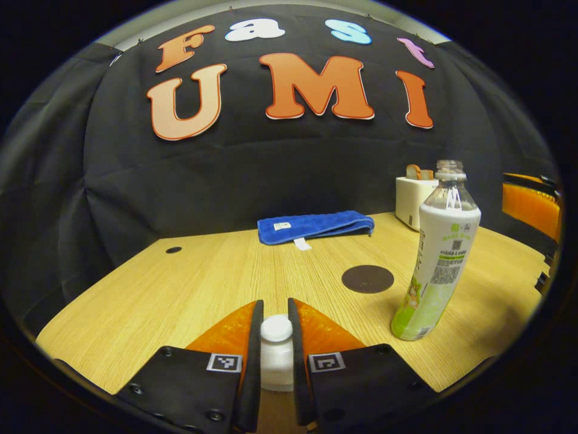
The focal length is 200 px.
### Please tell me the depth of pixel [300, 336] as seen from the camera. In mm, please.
About 93 mm from the camera.

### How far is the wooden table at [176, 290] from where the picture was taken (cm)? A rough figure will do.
32 cm or so.

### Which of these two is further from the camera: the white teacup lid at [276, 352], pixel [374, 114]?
Probably pixel [374, 114].

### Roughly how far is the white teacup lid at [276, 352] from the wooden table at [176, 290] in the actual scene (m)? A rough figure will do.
They're about 0.34 m apart.

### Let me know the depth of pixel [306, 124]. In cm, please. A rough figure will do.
56 cm, roughly.

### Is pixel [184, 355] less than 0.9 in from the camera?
No

